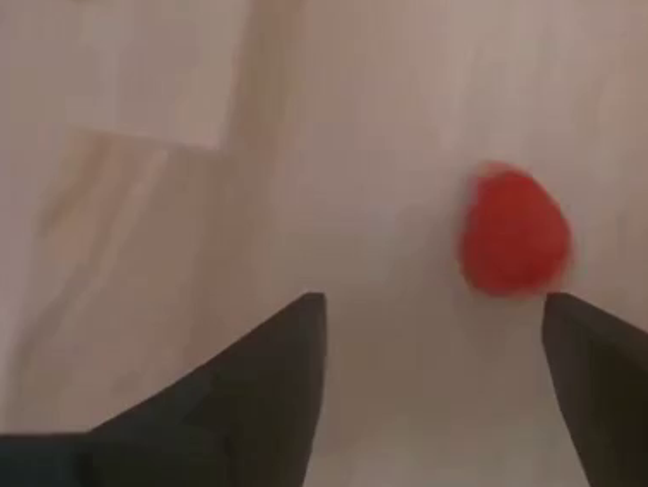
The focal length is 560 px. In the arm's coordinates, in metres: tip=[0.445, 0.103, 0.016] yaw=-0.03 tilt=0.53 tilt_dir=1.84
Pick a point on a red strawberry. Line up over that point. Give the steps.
Red strawberry: pixel (516, 240)
Where the gripper would land: (452, 308)
Offset right in the image ≈ 0.015 m
Offset up in the image ≈ 0.014 m
Image right, in the arm's axes = (cos(yaw), sin(yaw)) = (cos(-0.03), sin(-0.03)) = (1.000, -0.030)
Image up, in the arm's axes = (-sin(yaw), cos(yaw)) = (0.030, 1.000)
Move = offset right × image right + offset up × image up = 0.015 × (1.000, -0.030) + 0.014 × (0.030, 1.000) = (0.015, 0.014) m
Goal = tip + move = (0.445, 0.103) + (0.015, 0.014) = (0.460, 0.117) m
Distance to move = √(0.015² + 0.014²) = 0.021 m
Already lined up (within 0.02 m)? 0.021 ≥ 0.02, so no
